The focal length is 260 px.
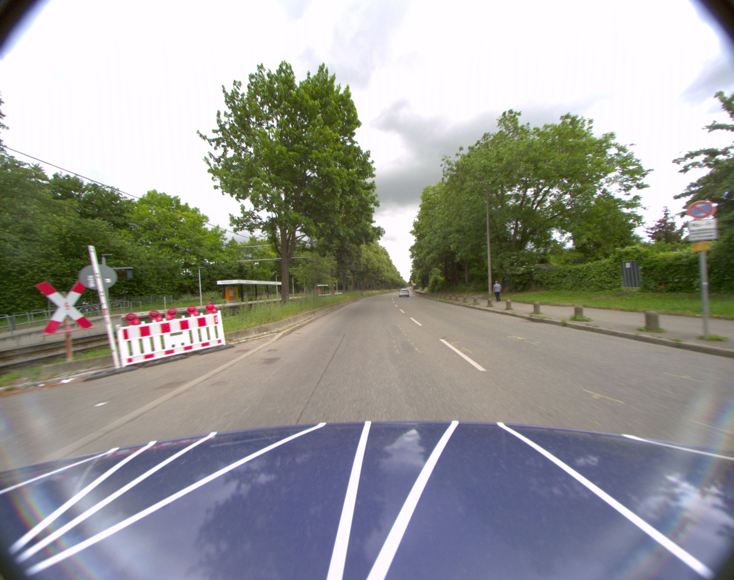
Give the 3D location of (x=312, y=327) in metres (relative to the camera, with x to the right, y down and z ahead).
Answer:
(-2.52, 1.56, 11.55)

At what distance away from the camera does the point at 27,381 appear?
238 inches

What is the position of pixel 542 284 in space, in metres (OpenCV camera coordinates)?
(15.23, -0.75, 22.50)

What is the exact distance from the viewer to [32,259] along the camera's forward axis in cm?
1697

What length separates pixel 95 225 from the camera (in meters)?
19.3

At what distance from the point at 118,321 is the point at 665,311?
28733 millimetres

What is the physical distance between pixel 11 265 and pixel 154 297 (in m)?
10.4

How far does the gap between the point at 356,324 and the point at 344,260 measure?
67.6 feet

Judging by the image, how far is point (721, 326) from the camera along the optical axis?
785cm

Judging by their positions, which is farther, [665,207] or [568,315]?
[665,207]

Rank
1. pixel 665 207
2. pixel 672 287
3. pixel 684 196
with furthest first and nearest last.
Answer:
1. pixel 665 207
2. pixel 672 287
3. pixel 684 196

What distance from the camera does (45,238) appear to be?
1762cm

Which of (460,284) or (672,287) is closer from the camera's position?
(672,287)

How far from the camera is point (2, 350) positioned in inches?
455

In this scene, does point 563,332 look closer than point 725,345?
No

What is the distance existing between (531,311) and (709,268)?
793 cm

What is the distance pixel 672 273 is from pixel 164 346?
2303 centimetres

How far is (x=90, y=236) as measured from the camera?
1964 cm

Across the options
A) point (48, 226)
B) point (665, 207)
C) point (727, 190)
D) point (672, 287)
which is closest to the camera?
point (727, 190)

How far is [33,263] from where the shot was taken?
55.9ft

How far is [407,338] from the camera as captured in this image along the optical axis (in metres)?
8.51

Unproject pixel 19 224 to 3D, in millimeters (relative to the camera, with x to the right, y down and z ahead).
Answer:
(-28638, -5593, 21138)

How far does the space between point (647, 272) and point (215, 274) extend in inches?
1776
